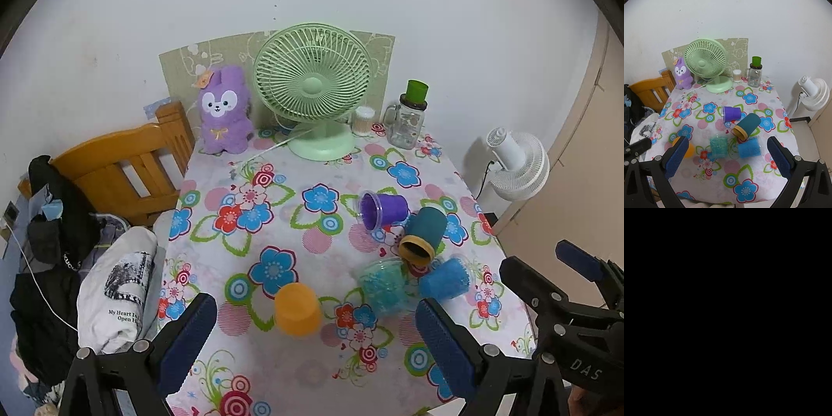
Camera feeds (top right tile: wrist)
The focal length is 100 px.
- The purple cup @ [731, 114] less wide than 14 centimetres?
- yes
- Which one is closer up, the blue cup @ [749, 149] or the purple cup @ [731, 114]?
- That would be the blue cup.
